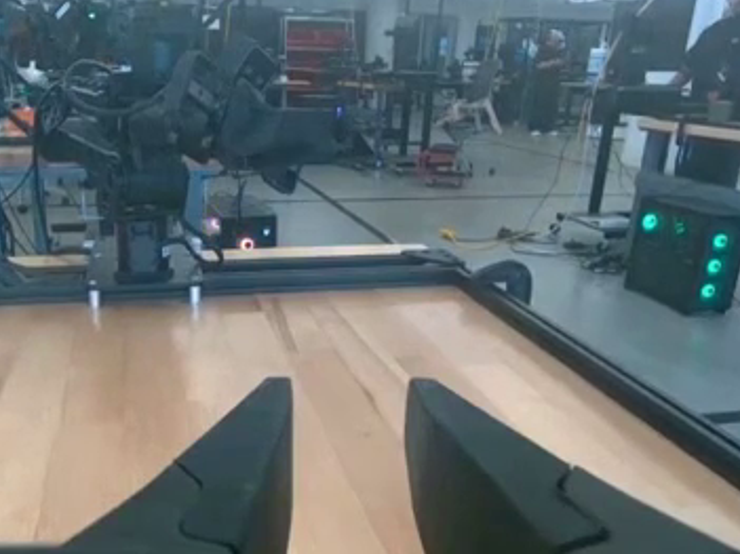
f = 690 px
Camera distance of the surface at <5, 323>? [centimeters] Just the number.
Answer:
63.8
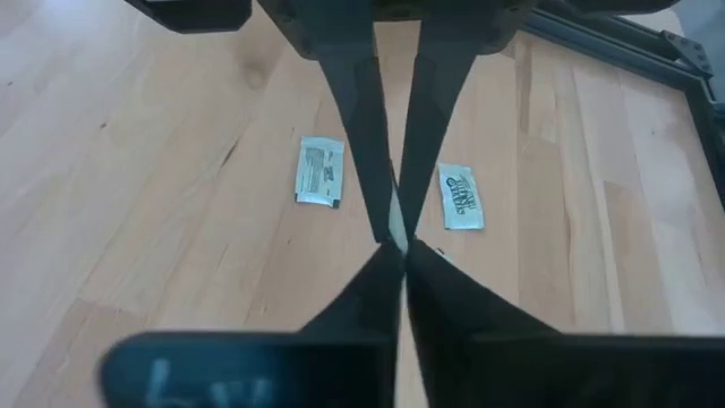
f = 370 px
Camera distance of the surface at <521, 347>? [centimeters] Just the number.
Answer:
4.0
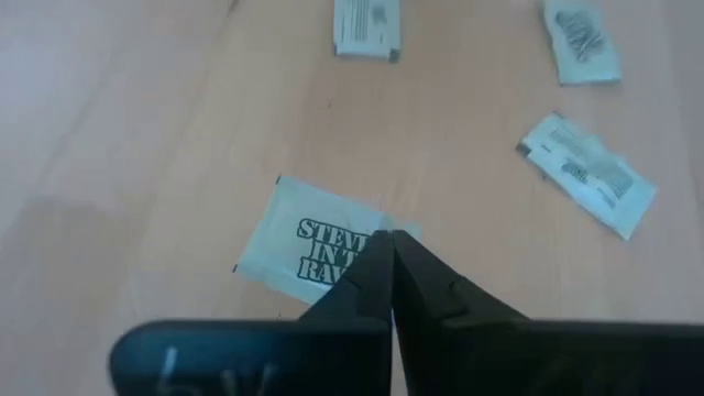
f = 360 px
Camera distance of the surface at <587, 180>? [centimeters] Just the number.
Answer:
16.4
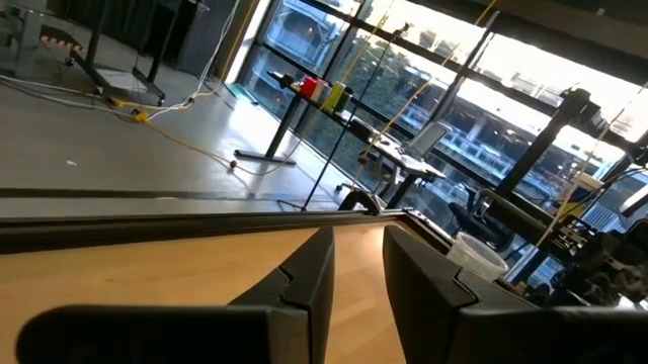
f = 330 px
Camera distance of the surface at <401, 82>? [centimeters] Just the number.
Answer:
352.6
